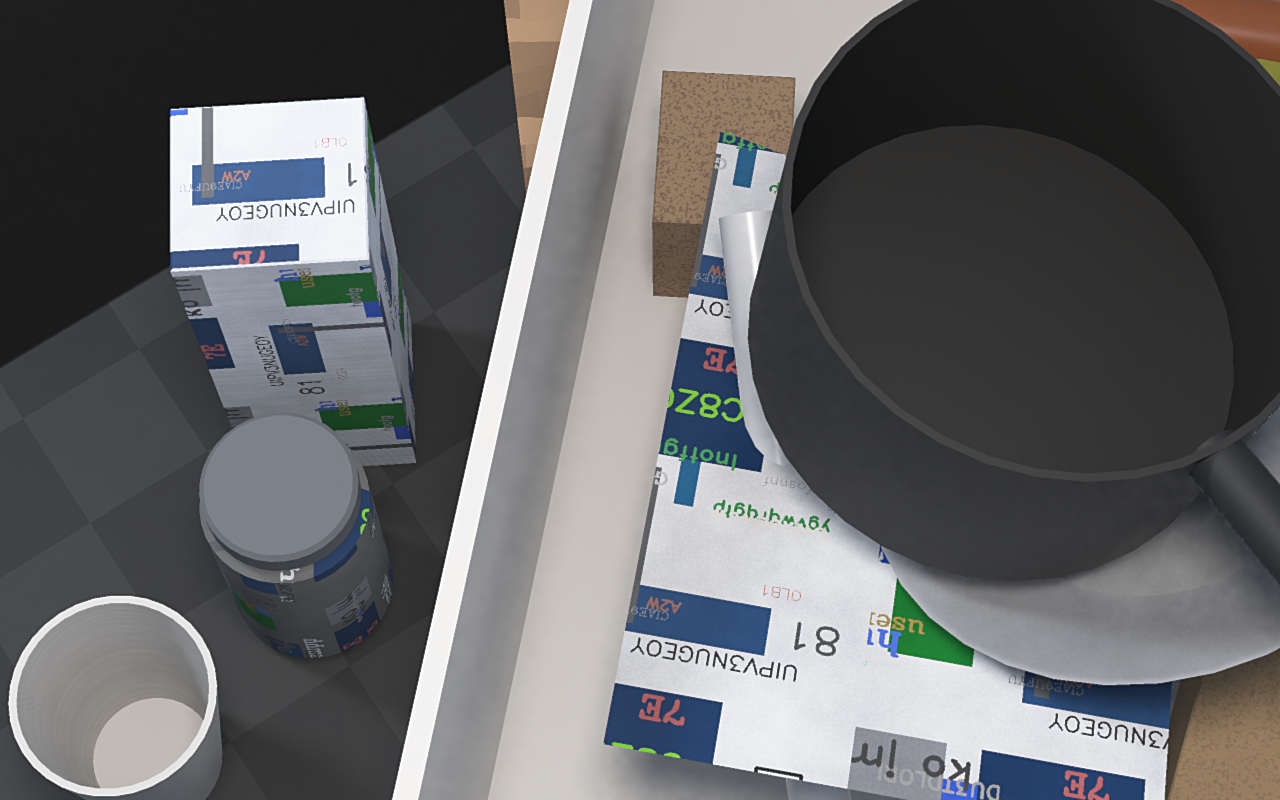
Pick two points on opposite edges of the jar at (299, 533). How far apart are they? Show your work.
Physical span ≈ 6.6 cm
Opposite edges: (217, 561), (375, 509)
Apparent span = √((375 − 217)² + (561 − 509)²) = 166 px
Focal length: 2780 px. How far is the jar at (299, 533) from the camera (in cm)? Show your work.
Distance from the camera = focal length × physical span ÷ apparent span = 2780 × 6.6 ÷ 166 = 110.5 cm
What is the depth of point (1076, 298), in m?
1.088
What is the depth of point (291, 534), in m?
1.080
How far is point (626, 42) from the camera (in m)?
1.215
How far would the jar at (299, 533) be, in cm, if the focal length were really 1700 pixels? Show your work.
Distance from the camera = focal length × physical span ÷ apparent span = 1700 × 6.6 ÷ 166 = 67.6 cm
